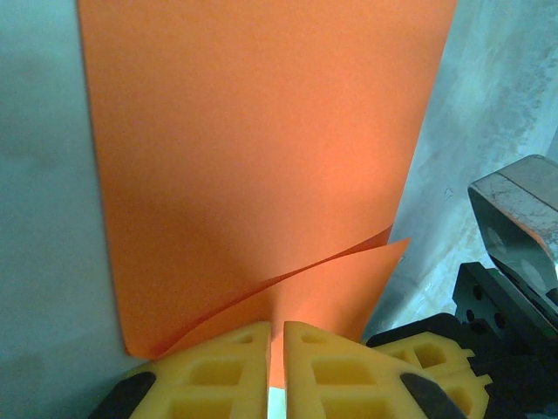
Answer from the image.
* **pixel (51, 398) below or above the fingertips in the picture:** Below
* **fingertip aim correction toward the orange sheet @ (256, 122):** Left: 0.4 centimetres, up: 5.8 centimetres
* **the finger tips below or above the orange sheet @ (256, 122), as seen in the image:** Below
